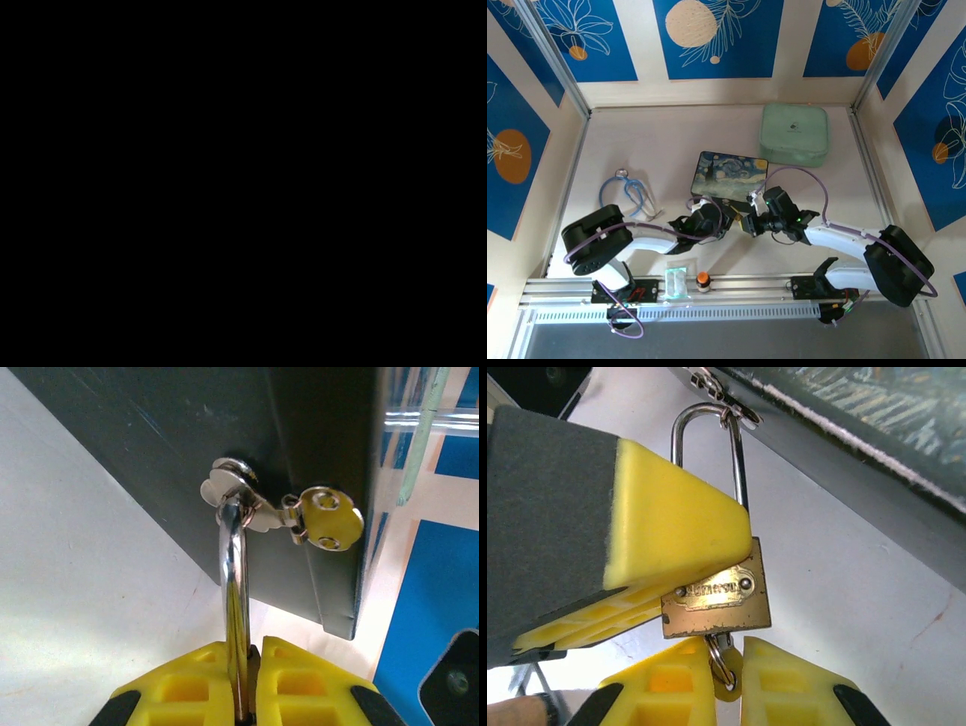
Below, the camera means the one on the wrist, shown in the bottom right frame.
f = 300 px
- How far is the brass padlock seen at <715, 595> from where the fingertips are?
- 2.6cm.
